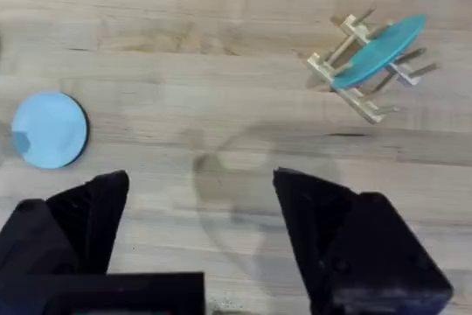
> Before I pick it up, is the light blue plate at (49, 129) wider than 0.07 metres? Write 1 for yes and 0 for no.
1
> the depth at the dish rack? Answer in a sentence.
That's 0.430 metres.
